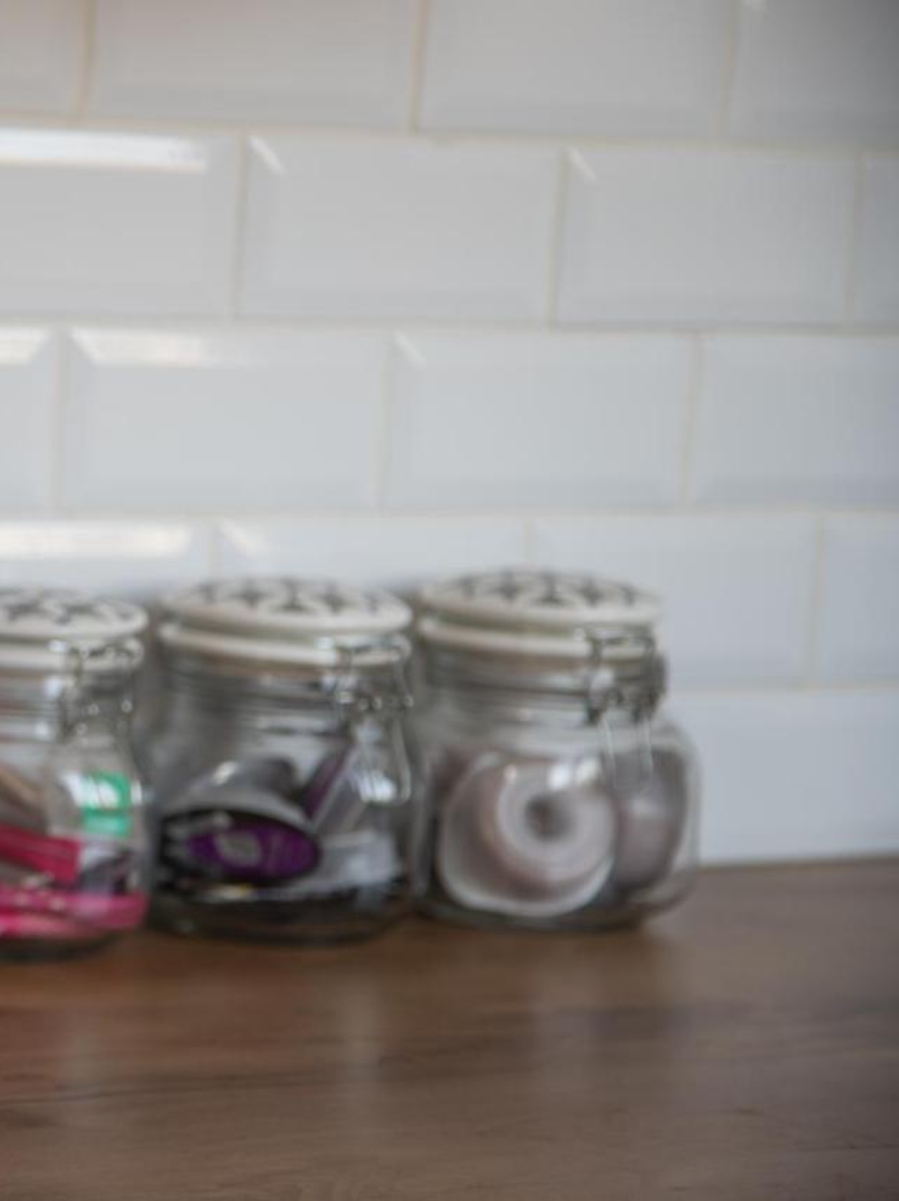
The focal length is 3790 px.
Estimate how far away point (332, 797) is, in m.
1.978
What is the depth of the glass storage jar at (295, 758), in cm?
198.7
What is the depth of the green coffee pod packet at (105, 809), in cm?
193.8
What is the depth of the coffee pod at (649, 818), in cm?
204.7
